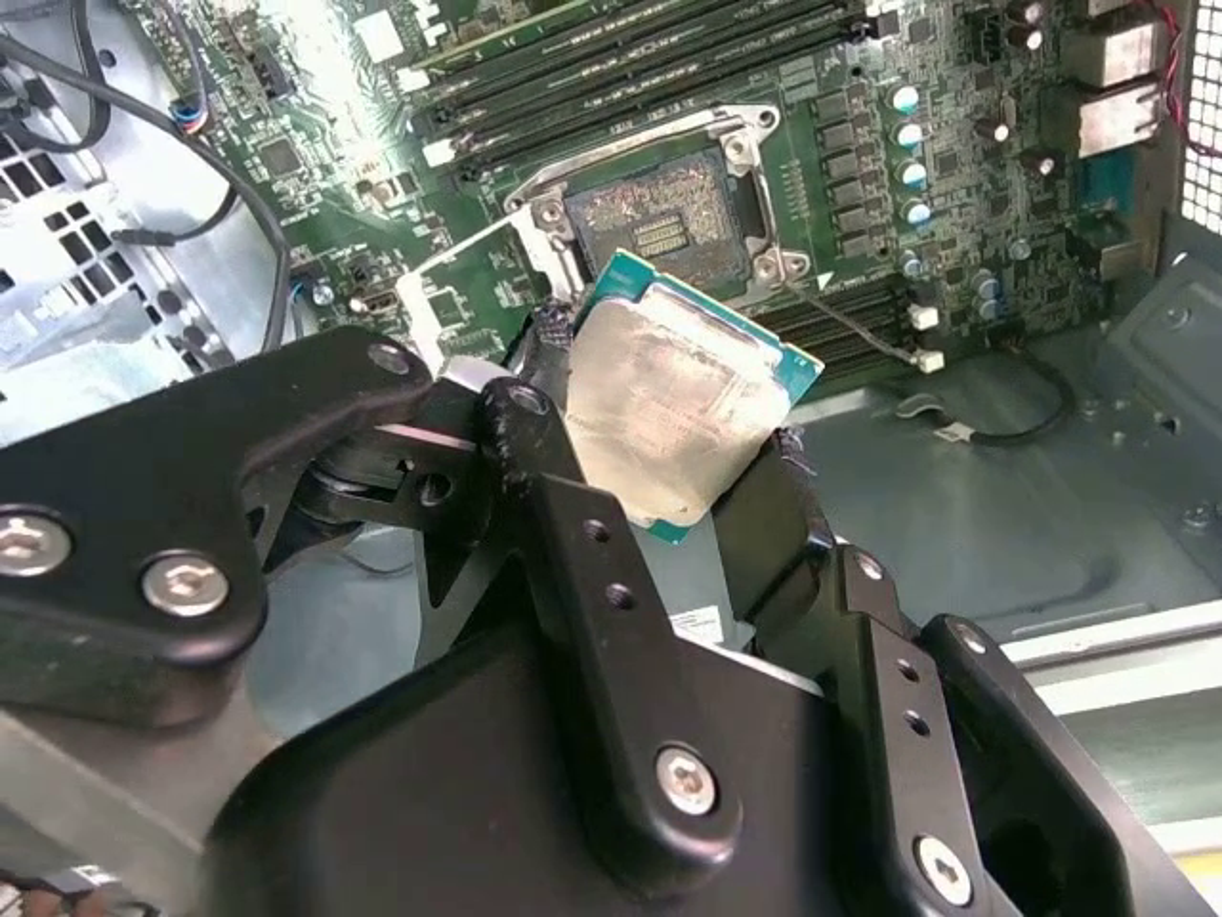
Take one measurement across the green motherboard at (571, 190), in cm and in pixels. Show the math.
True size ≈ 30.3 cm
Endpoints: (260, 190), (1089, 190)
Size in the image = 1089 - 260 = 829 px
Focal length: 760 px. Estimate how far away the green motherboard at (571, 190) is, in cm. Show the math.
Depth = focal length * true size / size in the image = 760 * 30.3 / 829 = 27.8 cm
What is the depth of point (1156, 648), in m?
0.195
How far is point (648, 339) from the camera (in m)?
0.136
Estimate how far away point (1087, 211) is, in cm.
27.6
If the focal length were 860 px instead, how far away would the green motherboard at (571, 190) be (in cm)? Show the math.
Depth = focal length * true size / size in the image = 860 * 30.3 / 829 = 31.4 cm
